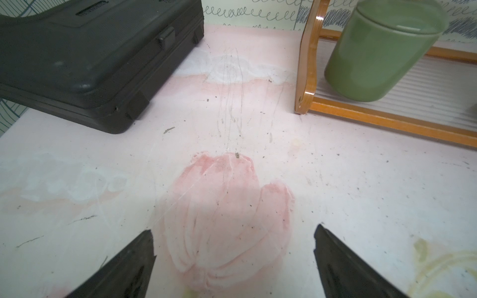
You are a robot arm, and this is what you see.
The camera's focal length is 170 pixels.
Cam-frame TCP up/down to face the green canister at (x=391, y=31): Up.
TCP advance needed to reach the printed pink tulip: 3.7 cm.
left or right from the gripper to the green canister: Right.
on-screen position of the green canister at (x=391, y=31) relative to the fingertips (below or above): Above.
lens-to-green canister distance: 13.9 cm.
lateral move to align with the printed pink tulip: Left: 0.6 cm.
